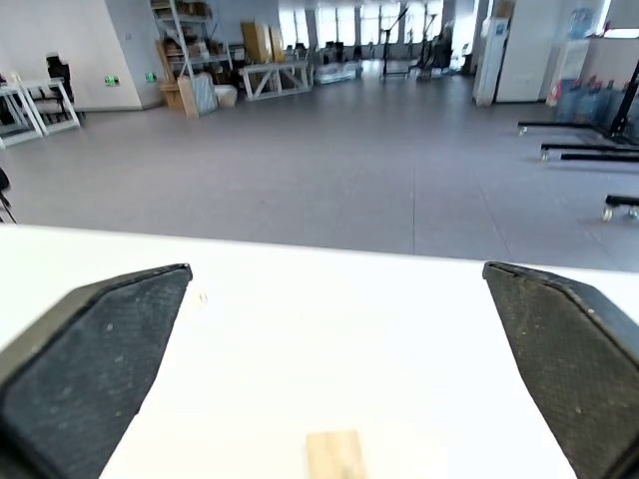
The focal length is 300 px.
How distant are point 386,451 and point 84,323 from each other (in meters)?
0.226

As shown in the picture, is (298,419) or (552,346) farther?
(298,419)

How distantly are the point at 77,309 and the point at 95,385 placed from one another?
0.053ft

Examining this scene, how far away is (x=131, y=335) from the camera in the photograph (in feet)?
0.241

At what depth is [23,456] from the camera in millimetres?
49

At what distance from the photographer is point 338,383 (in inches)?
10.52

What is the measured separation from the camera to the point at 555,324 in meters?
0.069

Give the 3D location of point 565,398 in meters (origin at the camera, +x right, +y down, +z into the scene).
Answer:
(0.050, 0.031, 0.065)

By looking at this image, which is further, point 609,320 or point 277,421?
point 277,421

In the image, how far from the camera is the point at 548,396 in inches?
2.75

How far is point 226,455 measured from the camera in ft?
0.738

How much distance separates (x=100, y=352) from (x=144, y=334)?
0.044ft

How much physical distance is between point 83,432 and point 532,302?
104 mm

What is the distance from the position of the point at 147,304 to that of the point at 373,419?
216 mm

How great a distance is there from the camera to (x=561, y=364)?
6.6 centimetres

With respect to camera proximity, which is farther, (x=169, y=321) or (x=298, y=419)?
(x=298, y=419)

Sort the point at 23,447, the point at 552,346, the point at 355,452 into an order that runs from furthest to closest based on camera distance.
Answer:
the point at 355,452 → the point at 552,346 → the point at 23,447

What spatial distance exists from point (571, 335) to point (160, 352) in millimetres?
101

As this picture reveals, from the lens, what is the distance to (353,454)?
0.725 ft

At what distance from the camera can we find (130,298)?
7.3cm

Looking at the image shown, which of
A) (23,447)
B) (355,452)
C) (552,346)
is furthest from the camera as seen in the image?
(355,452)

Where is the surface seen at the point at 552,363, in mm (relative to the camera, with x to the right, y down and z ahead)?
(50, 25, 69)

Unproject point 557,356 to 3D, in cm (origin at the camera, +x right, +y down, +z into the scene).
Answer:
(5.0, 2.3, 6.7)
